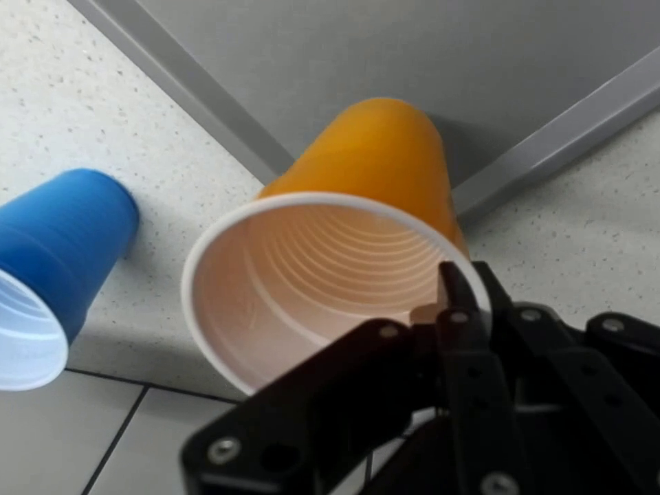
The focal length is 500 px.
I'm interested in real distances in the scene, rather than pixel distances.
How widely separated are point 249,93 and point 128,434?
0.295 m

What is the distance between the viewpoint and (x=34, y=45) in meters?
0.299

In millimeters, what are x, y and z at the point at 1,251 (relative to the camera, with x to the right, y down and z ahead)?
(-151, 2, 247)

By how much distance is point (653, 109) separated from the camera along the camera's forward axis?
0.846 feet

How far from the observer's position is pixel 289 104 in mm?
289

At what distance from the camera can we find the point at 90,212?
0.306 m

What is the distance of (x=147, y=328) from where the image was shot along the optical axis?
41.9 cm

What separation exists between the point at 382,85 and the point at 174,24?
0.116 m

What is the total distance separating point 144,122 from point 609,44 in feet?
0.868

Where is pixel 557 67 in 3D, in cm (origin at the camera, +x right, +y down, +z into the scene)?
(11.9, -9.4, 25.2)

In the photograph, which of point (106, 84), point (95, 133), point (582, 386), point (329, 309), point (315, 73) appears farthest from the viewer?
point (95, 133)

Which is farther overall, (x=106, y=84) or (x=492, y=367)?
(x=106, y=84)

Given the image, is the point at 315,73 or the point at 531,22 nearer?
the point at 531,22

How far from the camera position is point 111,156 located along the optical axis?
333 mm

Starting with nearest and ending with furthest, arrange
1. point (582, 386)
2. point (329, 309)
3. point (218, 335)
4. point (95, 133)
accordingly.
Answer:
point (582, 386) → point (218, 335) → point (329, 309) → point (95, 133)

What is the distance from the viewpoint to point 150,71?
277mm

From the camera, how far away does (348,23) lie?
25.9 cm

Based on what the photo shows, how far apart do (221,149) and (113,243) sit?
8.8 centimetres

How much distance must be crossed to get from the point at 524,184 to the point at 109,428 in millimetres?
370

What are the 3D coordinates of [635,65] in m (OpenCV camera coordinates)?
(0.157, -0.093, 0.244)

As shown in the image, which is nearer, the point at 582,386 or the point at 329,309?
the point at 582,386

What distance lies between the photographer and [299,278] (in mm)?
202

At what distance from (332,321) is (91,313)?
0.292 meters
